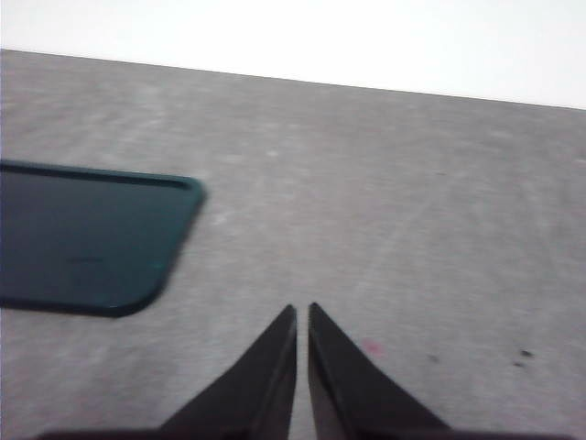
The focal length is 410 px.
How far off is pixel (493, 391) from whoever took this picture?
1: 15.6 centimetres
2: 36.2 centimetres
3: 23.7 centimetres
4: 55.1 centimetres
3
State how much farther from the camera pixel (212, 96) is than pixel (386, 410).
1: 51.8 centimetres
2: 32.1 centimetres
1
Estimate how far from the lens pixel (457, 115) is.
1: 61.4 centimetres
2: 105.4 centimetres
1
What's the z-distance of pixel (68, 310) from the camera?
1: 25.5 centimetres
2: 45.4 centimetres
1
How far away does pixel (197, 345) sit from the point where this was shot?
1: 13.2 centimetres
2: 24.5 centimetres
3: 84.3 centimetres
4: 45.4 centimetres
2
